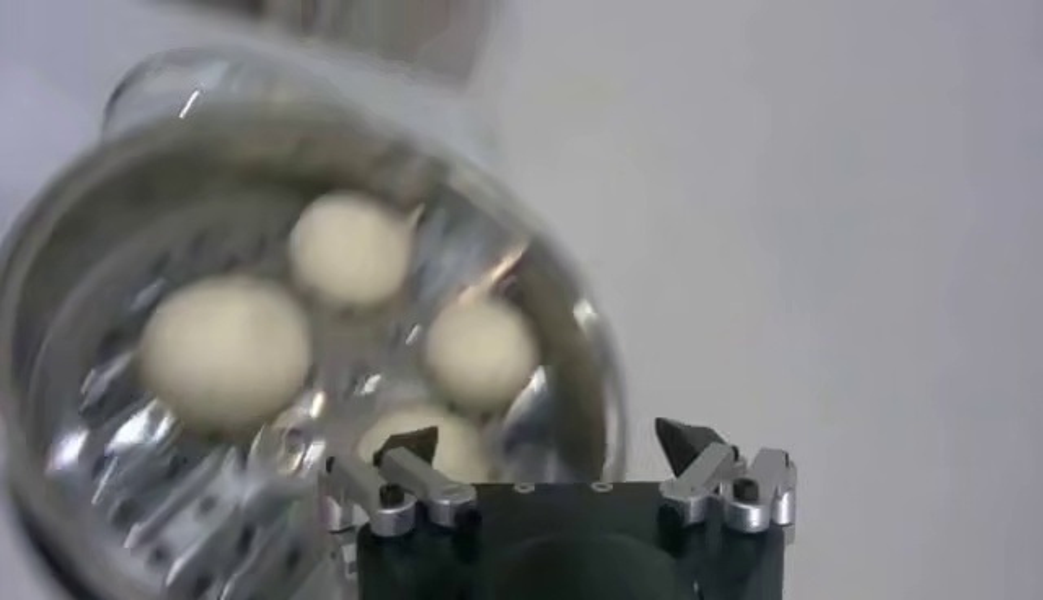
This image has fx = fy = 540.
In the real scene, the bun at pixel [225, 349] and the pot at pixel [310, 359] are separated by two inches, point to point.
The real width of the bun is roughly three inches.
